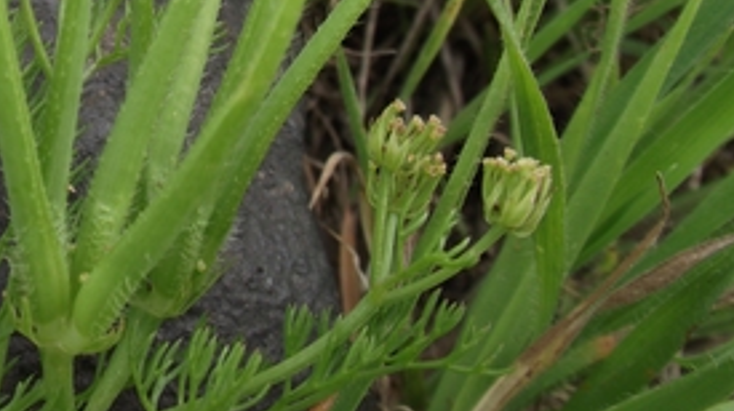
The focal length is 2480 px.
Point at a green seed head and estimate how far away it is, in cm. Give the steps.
Position in the image: (404, 164)
Opposite edges: (401, 102), (404, 230)
Size in the image = sqrt((404 - 401)**2 + (230 - 102)**2) = 128 px
Real size ~ 1.3 cm
Distance from the camera = focal length * real size / size in the image = 2480 * 1.3 / 128 = 25.2 cm
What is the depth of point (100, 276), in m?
0.24
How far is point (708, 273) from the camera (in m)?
0.29
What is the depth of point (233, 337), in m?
0.30
